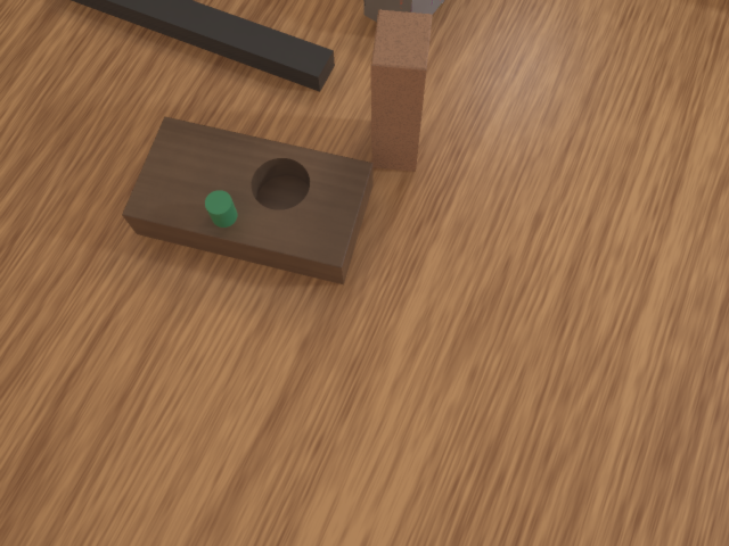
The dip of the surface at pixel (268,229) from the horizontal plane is 0°.
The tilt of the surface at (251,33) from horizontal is 0°.
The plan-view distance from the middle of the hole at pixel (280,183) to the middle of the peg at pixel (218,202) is 3.9 cm.
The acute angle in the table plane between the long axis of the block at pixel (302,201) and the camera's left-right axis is 15°.
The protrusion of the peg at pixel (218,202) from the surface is 1.7 cm.
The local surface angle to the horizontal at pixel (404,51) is 0°.
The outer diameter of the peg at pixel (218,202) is 1.5 cm.
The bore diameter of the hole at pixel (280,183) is 3.6 cm.
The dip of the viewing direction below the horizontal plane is 69°.
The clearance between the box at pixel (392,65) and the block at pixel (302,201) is 1.2 cm.
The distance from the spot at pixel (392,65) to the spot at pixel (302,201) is 10.0 cm.
